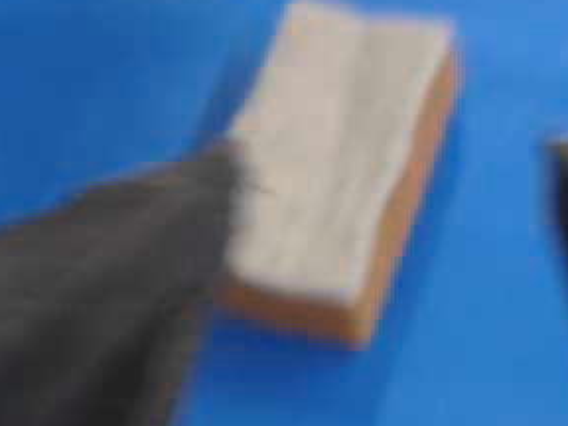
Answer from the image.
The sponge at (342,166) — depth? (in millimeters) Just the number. 350
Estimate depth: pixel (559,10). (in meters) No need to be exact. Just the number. 0.43
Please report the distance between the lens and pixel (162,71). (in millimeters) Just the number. 433
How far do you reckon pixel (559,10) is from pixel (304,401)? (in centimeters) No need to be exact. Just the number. 17
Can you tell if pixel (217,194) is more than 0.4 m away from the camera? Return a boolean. false
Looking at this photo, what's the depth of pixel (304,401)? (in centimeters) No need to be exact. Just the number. 35
